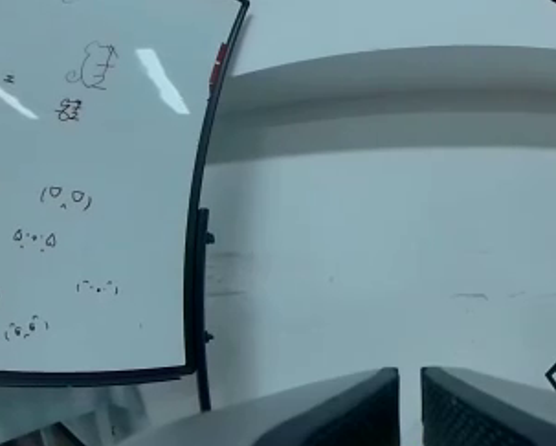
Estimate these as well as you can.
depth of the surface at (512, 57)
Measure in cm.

~36.2 cm.

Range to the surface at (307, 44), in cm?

~57.8 cm.

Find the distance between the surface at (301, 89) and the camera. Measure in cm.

~68.2 cm.

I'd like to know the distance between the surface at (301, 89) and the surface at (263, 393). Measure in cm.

~77.4 cm.

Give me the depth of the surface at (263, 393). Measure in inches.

~26.8 in.

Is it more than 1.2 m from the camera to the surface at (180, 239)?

No.

